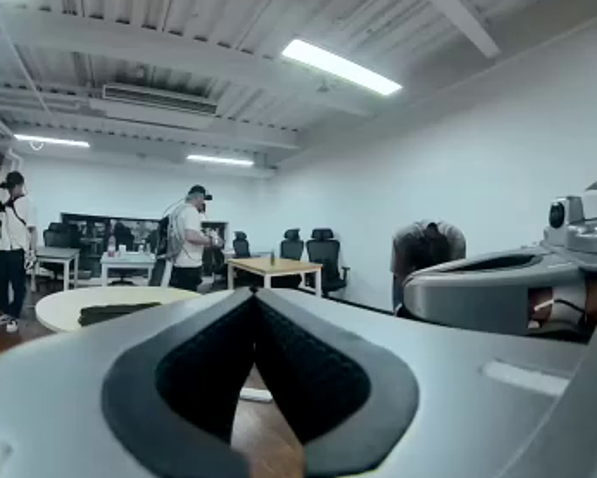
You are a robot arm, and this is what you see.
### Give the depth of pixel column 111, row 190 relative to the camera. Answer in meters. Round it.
4.24 meters from the camera.

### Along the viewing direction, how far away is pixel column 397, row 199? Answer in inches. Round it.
131 inches or so.

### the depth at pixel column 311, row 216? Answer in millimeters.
Looks like 4685 millimeters.

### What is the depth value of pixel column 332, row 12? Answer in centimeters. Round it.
Estimated at 168 centimeters.

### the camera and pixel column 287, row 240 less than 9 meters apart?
yes

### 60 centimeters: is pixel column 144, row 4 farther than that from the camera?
yes

